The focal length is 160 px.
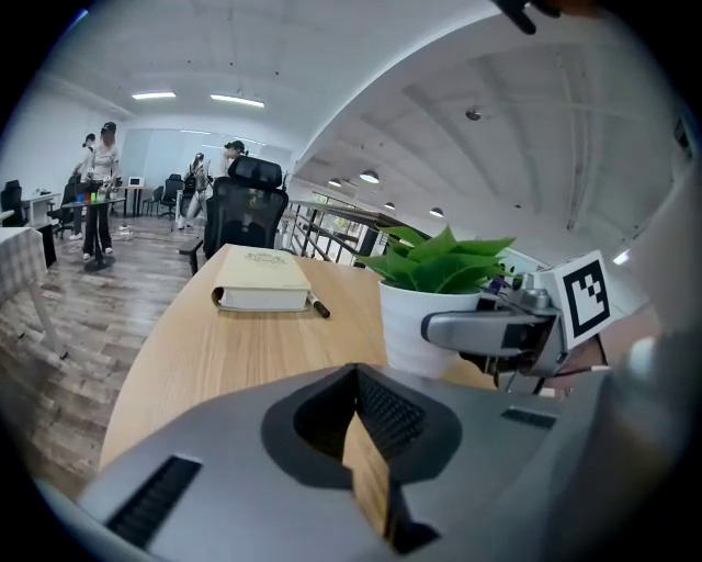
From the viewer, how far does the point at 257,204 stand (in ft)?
3.182

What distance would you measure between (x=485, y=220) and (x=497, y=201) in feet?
2.625

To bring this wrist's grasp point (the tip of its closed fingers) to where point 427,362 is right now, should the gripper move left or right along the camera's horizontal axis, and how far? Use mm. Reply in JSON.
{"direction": "right", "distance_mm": 64}

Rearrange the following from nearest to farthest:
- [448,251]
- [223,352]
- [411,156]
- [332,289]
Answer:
[448,251] → [223,352] → [332,289] → [411,156]

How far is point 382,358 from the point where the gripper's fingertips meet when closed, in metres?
0.166

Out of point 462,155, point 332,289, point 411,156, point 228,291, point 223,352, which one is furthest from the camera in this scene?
point 411,156

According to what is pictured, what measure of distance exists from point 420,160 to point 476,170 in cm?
171.4

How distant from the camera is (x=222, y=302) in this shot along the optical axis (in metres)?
0.227

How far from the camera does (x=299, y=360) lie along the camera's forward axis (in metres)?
0.202

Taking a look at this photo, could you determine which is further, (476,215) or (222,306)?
(476,215)

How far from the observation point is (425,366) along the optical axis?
0.474 ft

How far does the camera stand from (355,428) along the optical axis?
143 millimetres

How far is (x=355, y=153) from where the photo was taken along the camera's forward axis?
4.873m

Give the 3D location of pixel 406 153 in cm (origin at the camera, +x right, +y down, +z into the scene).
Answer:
(163.3, -393.2, 411.4)

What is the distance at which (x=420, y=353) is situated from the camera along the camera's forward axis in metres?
0.141

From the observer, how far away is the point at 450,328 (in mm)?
112

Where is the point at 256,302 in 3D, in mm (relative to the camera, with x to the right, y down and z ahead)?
(-160, 32, 253)

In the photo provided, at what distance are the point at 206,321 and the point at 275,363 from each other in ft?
0.417

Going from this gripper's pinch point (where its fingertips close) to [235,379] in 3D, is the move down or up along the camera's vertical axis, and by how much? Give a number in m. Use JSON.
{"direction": "down", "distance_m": 0.052}

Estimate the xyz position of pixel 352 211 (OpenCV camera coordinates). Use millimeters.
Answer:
(2, -439, 963)

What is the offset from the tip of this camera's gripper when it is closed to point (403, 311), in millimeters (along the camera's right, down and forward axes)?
(37, -29, 30)

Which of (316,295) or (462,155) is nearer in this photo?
(316,295)

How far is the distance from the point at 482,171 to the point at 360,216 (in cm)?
521.9

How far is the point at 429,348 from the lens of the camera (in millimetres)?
135

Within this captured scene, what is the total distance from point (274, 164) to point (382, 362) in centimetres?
127.8

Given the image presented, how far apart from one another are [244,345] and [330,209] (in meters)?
1.296

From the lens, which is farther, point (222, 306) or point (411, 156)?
point (411, 156)
